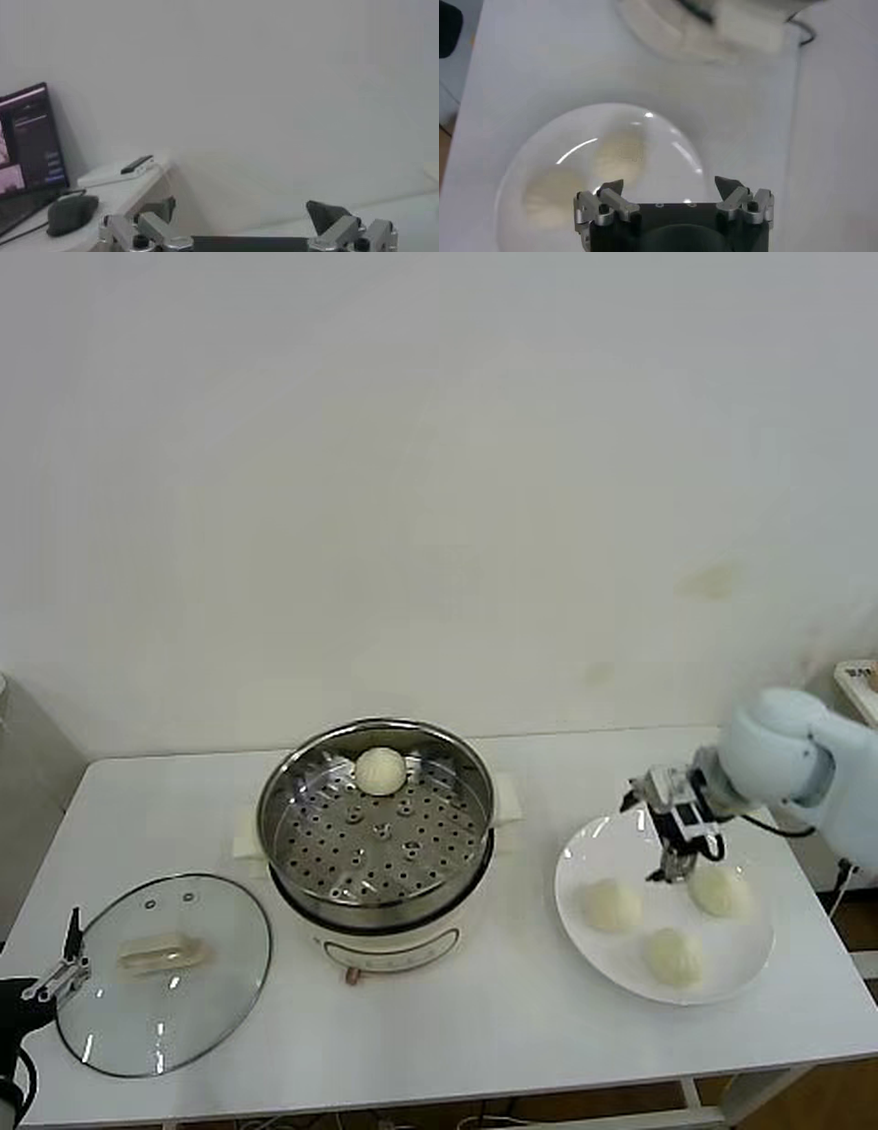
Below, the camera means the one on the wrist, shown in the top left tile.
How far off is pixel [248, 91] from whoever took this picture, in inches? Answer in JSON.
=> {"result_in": 27.3}
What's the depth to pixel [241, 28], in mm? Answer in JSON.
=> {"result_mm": 669}
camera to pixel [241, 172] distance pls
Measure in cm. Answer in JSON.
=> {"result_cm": 73.5}
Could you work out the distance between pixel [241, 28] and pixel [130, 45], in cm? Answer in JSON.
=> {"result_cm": 24.3}
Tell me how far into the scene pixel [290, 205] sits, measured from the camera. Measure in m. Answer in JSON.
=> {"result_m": 0.727}
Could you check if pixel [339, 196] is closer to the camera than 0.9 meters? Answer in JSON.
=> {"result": true}
